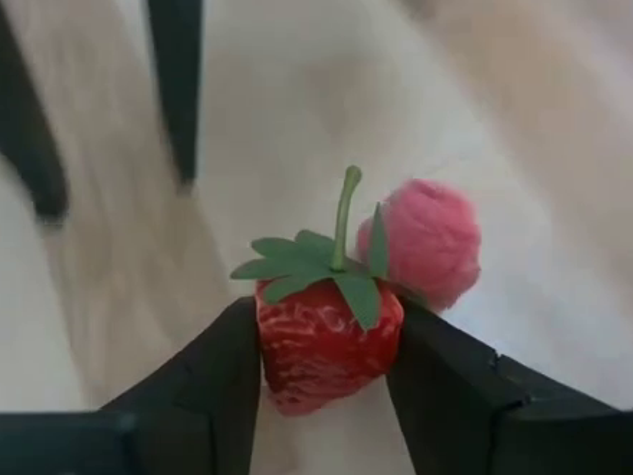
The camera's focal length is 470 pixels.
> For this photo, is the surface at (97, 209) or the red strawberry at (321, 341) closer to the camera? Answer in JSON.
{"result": "red strawberry at (321, 341)"}
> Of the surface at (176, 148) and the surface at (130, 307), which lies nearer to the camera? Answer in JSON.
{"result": "surface at (176, 148)"}
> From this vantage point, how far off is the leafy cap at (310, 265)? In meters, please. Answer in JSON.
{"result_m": 0.100}
